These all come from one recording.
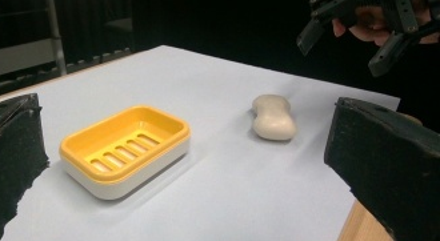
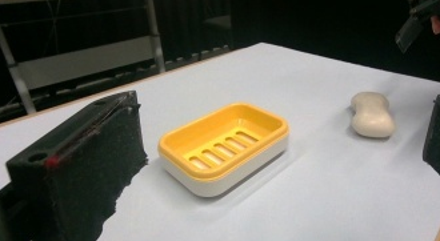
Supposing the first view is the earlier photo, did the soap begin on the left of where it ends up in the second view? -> Yes.
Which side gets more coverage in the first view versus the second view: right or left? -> Right.
